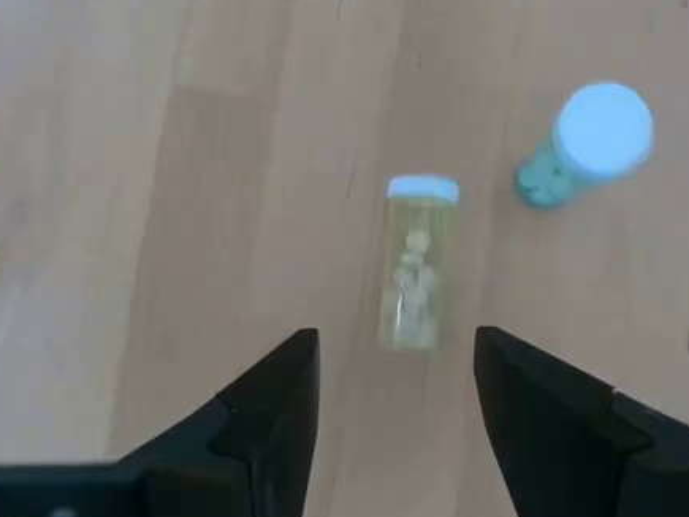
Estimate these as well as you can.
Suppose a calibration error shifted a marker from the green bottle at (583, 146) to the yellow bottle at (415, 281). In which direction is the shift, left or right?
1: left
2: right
1
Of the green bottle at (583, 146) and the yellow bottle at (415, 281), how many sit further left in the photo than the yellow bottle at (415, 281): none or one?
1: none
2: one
1
